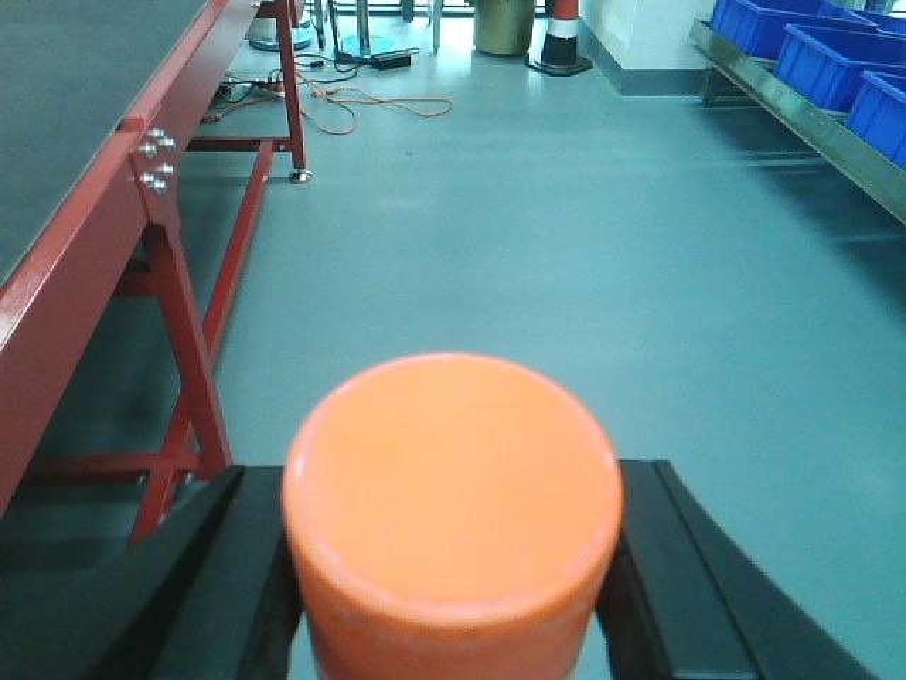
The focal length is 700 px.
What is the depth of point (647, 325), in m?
1.78
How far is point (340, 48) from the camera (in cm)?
310.8
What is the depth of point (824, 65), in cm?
204.9
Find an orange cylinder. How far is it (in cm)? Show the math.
Pixel: (455, 489)
Endpoints: (285, 517), (620, 517)
Apparent size = 620 - 285 = 335 px
Physical size ≈ 4.5 cm
Distance from the camera = focal length × physical size / apparent size = 700 × 4.5 / 335 = 9.4 cm
